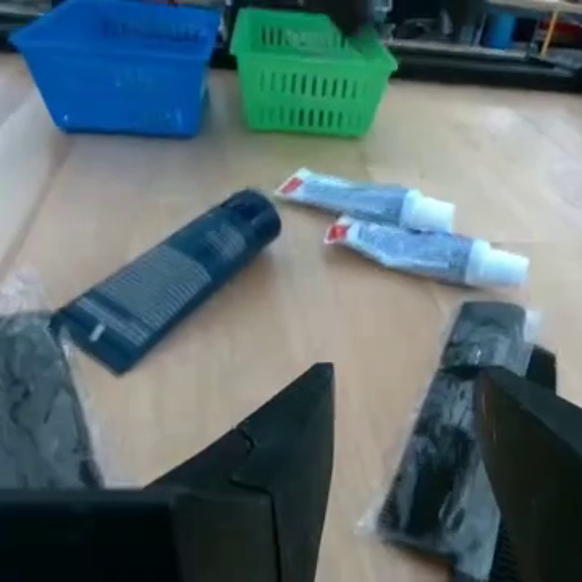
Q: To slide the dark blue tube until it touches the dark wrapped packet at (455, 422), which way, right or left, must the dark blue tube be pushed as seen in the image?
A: Right.
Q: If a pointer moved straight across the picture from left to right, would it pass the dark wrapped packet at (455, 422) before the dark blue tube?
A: No.
